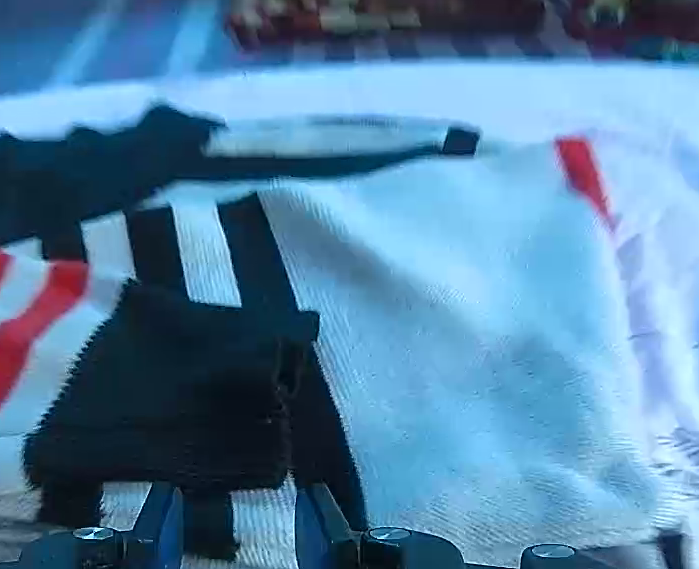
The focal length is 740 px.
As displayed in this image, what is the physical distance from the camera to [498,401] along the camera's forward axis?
0.702 ft

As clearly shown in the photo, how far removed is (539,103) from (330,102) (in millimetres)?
111

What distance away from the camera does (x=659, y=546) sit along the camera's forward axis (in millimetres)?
173

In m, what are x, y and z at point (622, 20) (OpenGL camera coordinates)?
(0.451, 0.424, -1.101)

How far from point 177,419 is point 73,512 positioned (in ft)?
0.135

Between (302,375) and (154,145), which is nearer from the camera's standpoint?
(302,375)

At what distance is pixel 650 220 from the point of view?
288 millimetres

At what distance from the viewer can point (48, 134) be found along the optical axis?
1.197 ft

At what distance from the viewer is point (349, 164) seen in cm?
31.8

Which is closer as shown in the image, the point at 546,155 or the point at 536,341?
the point at 536,341

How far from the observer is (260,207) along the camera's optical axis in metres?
0.288

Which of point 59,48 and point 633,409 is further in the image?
point 59,48

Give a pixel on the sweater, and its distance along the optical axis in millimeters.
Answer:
(460, 331), 235 millimeters

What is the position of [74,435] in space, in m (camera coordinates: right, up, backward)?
(-0.080, -0.044, -0.204)

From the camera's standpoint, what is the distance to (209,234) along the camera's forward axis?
281 mm

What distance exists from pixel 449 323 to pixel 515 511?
0.231ft

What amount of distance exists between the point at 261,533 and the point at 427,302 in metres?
0.096

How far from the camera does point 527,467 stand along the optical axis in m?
0.195
